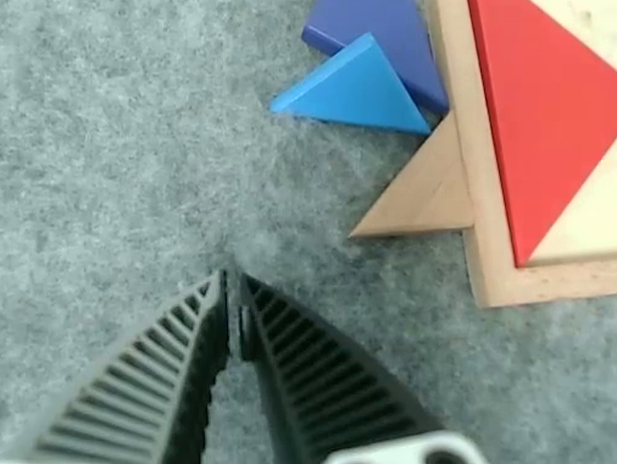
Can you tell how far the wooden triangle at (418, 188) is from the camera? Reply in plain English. Measured from the camera, the wooden triangle at (418, 188) is 15.4 cm away.
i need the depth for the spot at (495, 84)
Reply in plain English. Looking through the camera, the spot at (495, 84) is about 16.2 cm away.
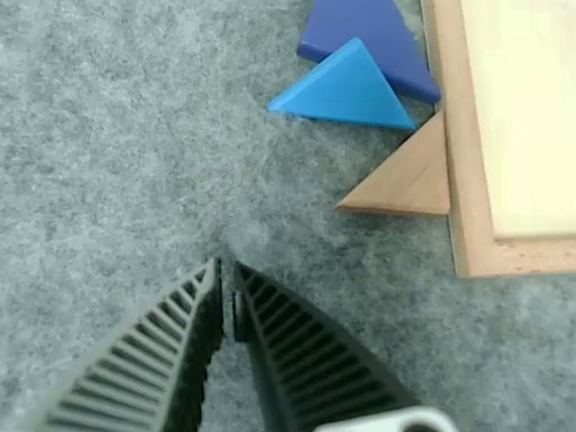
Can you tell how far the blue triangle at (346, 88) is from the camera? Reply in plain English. Measured from the camera, the blue triangle at (346, 88) is 15.4 cm away.
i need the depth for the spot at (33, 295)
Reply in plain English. Looking through the camera, the spot at (33, 295) is about 13.8 cm away.
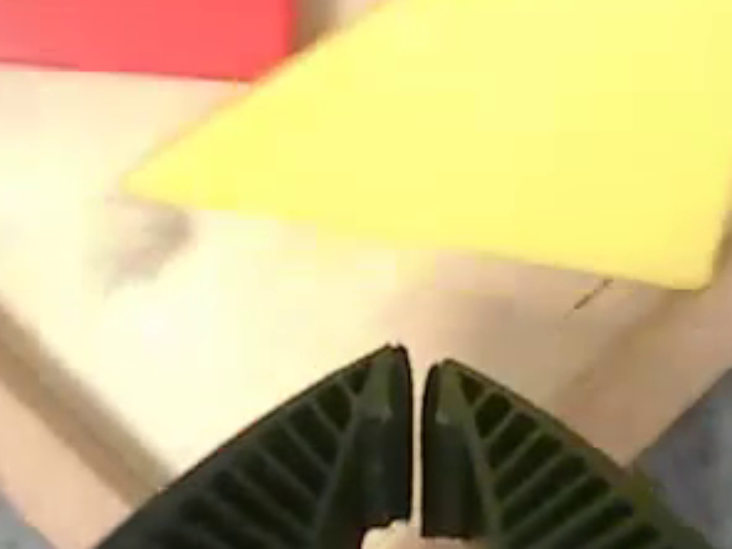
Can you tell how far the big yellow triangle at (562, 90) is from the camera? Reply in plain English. Measured from the camera, the big yellow triangle at (562, 90) is 14.0 cm away.
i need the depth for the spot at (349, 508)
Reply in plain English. Looking through the camera, the spot at (349, 508) is about 11.1 cm away.
